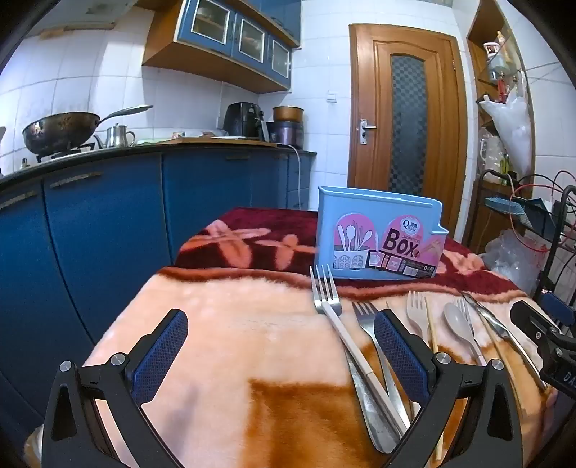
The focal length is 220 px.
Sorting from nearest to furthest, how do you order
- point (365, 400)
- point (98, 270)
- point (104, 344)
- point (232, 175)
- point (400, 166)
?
1. point (365, 400)
2. point (104, 344)
3. point (98, 270)
4. point (232, 175)
5. point (400, 166)

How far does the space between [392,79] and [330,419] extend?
67.35 inches

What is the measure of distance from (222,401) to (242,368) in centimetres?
3.2

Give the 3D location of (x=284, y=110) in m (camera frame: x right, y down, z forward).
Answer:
(0.013, -0.942, 1.333)

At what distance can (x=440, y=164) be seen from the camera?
44.98 inches

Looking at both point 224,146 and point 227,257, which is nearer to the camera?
point 227,257

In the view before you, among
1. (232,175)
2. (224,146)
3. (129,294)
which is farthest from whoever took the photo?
(232,175)

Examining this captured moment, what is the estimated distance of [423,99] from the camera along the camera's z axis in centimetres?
102.3

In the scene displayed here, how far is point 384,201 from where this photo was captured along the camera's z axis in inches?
9.08

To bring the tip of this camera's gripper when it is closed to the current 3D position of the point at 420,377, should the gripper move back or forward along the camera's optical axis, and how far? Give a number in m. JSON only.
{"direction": "back", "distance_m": 0.075}

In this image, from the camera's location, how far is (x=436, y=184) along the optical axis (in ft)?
3.937

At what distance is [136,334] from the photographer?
0.515ft

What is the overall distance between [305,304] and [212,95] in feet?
4.952

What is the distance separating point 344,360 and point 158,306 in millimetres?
182

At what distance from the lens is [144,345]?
0.232 ft

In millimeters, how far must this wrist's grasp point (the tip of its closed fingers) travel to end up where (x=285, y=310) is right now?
79

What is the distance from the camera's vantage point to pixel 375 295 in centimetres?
23.1

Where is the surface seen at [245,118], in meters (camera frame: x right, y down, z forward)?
(-0.214, -0.731, 1.113)

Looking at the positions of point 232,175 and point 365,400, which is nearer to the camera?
point 365,400

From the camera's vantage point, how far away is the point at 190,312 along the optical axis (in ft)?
0.635

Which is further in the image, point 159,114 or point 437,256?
point 159,114

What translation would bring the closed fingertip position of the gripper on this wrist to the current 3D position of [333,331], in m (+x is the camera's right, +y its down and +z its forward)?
(0.044, 0.038, 0.050)

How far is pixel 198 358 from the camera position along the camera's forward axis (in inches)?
5.73

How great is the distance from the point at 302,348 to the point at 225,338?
0.207ft

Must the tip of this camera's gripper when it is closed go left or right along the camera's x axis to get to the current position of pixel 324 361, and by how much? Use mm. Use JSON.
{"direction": "right", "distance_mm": 31}

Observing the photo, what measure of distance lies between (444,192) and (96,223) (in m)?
1.784

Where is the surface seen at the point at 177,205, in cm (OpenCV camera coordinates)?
(-34.9, -13.7, 66.8)
